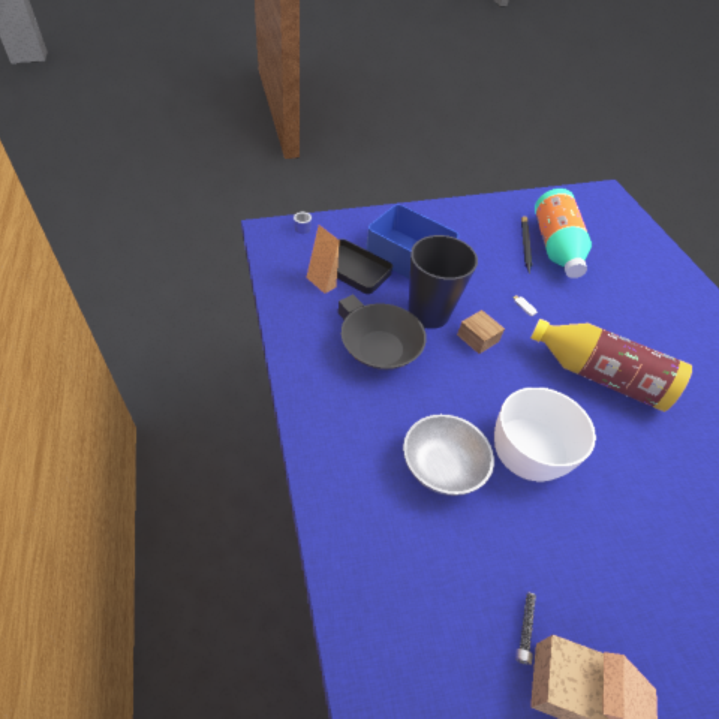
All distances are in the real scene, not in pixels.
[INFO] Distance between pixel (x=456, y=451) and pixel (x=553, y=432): 0.136 metres
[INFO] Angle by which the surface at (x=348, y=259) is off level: 0°
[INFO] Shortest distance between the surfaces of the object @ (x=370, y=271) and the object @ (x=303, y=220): 0.061 metres
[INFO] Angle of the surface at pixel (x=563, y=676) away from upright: 90°
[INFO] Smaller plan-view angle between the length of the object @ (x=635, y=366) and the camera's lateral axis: 30°
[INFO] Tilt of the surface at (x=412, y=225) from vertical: 0°
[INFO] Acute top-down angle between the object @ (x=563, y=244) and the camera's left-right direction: 89°
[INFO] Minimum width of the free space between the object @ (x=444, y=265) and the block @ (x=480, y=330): 0.021 metres
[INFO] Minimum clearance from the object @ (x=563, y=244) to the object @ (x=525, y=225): 0.014 metres
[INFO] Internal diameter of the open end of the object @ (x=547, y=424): 0.104 metres
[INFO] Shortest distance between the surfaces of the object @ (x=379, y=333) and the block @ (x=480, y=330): 0.060 metres
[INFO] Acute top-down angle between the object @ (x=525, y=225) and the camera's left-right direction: 82°
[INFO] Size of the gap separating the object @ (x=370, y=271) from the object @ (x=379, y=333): 0.057 metres
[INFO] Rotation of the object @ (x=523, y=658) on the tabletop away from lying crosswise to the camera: 72°
